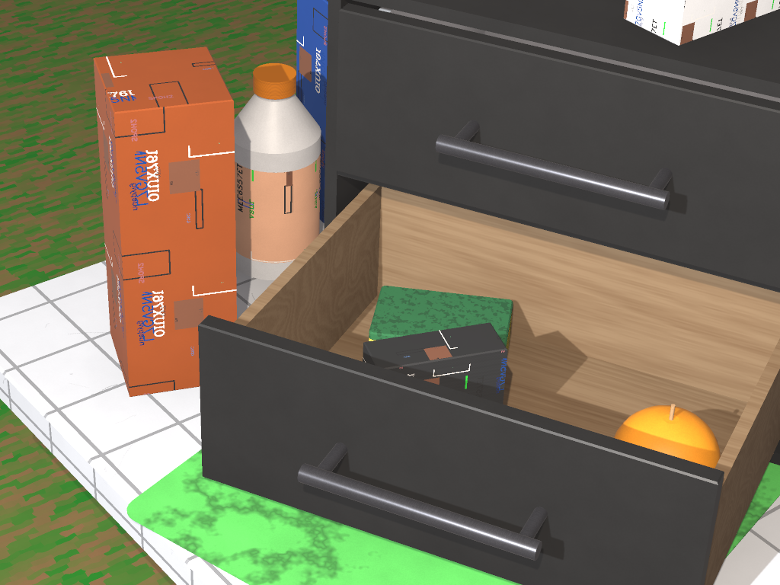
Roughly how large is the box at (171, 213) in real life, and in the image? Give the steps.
True size ≈ 22.2 cm
Edge pixels: (161, 51), (182, 388)
Apparent size = √((182 - 161)² + (388 - 51)²) = 338 px
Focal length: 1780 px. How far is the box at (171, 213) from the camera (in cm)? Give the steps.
Distance = focal length · true size / apparent size = 1780 · 22.2 / 338 = 116.9 cm
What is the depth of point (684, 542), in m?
0.95
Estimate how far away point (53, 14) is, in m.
3.33
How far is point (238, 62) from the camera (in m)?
3.19
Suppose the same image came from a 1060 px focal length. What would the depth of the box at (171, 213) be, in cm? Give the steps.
Distance = focal length · true size / apparent size = 1060 · 22.2 / 338 = 69.6 cm
